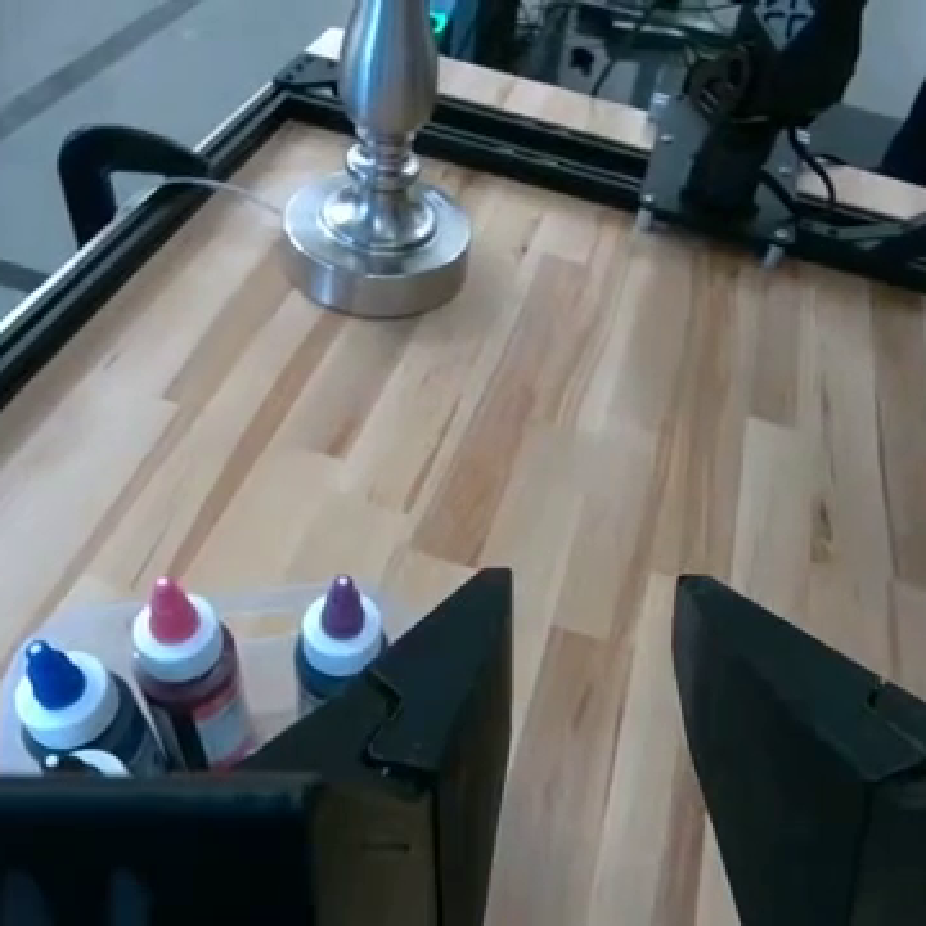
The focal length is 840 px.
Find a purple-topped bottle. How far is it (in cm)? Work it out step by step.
Location: (340, 631)
Opposite edges: (299, 675), (372, 602)
Apparent size = √((372 - 299)² + (675 - 602)²) = 103 px
Actual size ≈ 3.6 cm
Depth = focal length · actual size / apparent size = 840 · 3.6 / 103 = 29.4 cm
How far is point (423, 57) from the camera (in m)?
0.48
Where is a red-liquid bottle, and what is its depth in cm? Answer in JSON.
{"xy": [186, 670], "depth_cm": 27.8}
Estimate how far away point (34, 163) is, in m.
2.01
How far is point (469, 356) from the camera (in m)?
0.55
